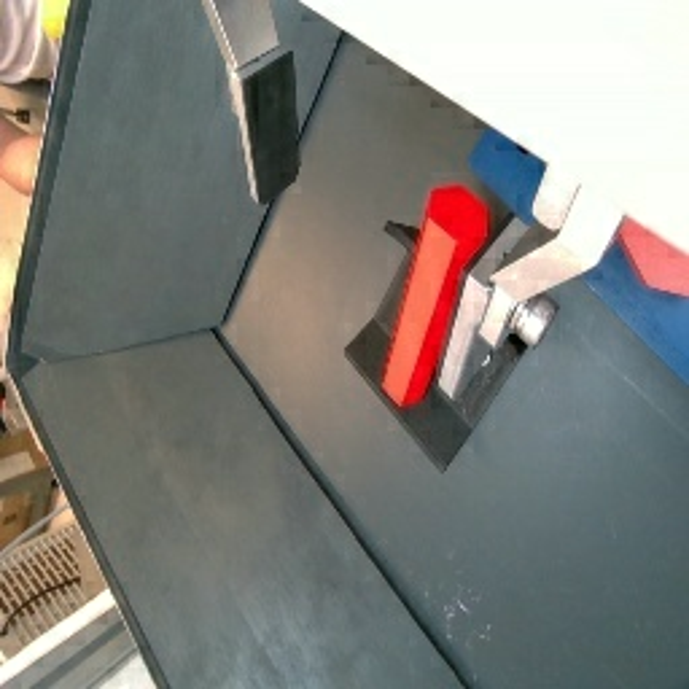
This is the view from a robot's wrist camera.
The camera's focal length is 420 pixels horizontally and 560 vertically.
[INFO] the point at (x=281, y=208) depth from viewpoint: 456 mm.
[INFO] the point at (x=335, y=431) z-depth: 445 mm.
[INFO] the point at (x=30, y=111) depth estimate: 1386 mm.
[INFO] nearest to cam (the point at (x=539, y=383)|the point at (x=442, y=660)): The point at (x=539, y=383).
